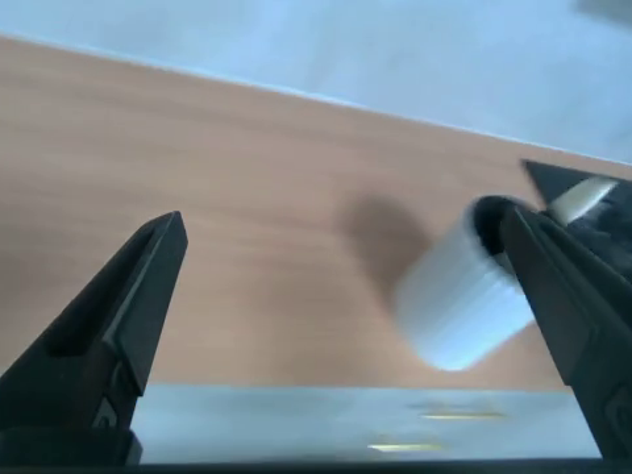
Point [258, 345] is at a depth of 53.4 centimetres.
The depth of point [398, 86] is 93.9 centimetres.
The estimated depth of point [115, 240] from the camera is 55.8 centimetres.
The depth of point [608, 104] is 102.2 centimetres.
When point [519, 87] and point [539, 150] are compared by camera distance, the farther is point [539, 150].
A straight line from point [321, 183] to point [608, 104] would be 77.5 centimetres long.
